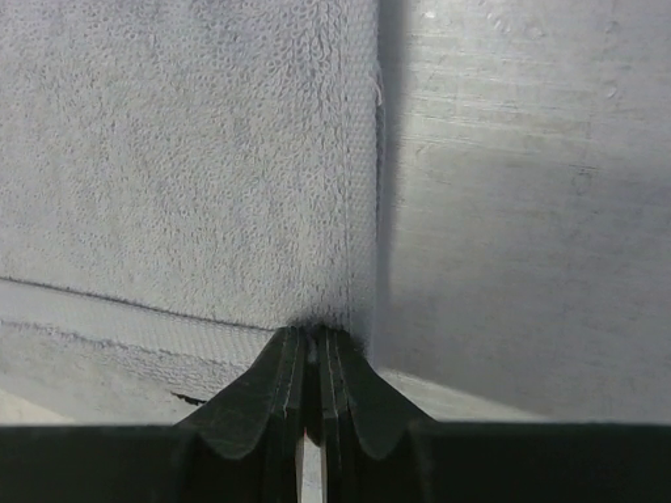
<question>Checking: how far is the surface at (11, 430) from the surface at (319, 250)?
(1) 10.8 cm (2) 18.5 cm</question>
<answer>1</answer>
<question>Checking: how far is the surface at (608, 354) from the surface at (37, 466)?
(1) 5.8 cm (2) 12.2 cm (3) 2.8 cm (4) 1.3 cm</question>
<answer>2</answer>
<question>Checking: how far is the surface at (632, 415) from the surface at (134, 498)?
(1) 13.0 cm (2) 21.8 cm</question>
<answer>1</answer>
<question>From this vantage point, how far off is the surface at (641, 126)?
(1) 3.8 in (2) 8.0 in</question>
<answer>1</answer>
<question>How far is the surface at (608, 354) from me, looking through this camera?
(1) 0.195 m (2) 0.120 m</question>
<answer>2</answer>
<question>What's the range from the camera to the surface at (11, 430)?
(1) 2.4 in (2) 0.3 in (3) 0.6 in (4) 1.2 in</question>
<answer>4</answer>
